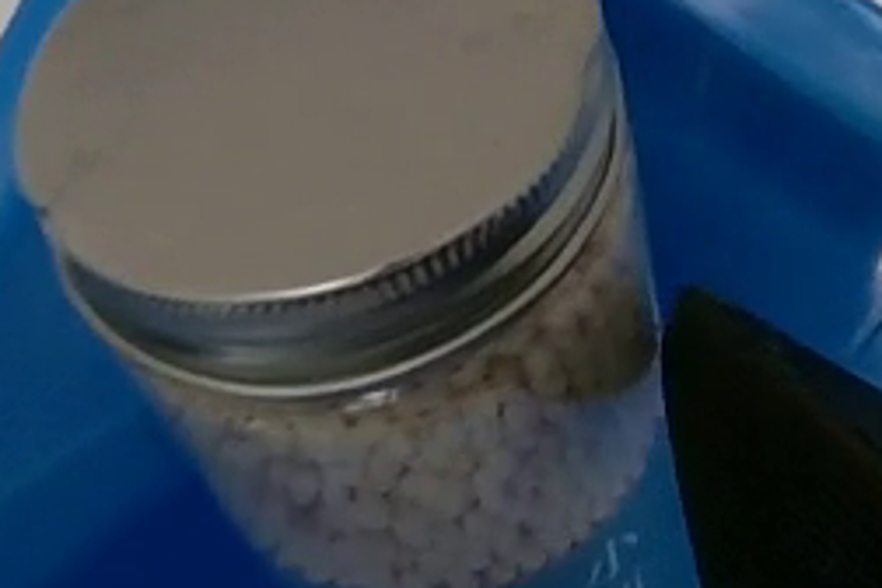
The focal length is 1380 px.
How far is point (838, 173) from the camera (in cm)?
23.3
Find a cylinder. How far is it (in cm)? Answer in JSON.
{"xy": [323, 134], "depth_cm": 11.1}
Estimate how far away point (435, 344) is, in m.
0.110
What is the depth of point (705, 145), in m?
0.240
